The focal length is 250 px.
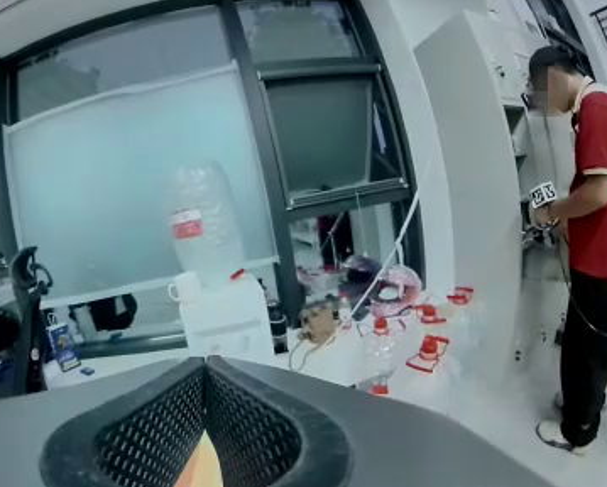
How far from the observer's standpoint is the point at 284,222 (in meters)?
1.416

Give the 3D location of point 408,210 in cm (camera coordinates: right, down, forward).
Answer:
(69.1, -20.7, 172.7)

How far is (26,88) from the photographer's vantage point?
847mm

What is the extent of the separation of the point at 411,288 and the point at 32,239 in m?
2.265

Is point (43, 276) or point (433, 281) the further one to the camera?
point (433, 281)

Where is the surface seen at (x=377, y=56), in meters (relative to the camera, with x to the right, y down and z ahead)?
(0.567, -1.200, 1.530)

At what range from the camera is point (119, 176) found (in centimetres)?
114.4

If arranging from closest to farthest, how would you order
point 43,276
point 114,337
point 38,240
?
point 43,276, point 38,240, point 114,337

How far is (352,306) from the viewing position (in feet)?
4.908

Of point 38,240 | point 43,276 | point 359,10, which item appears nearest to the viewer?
point 43,276

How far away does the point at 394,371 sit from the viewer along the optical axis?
1054 millimetres

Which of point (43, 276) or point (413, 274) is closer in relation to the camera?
point (43, 276)

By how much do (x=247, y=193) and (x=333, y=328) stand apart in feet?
2.891

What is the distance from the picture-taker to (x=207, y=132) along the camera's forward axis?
1308mm

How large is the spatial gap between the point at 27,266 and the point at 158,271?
0.706m

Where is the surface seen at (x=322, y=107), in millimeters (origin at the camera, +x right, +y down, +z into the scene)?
(155, -850, 1552)

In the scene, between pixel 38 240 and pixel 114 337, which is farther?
pixel 114 337

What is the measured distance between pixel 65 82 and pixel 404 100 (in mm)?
2165

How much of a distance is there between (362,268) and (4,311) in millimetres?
2609

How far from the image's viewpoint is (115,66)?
1.081 m

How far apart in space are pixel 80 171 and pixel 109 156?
20.3 centimetres

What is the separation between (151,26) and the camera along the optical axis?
3.681 ft

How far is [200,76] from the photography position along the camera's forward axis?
1251mm
